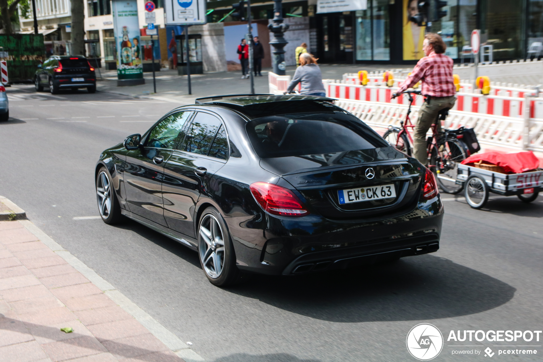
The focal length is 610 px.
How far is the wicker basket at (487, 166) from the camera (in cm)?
757.0
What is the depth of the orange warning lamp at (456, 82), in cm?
1349.2
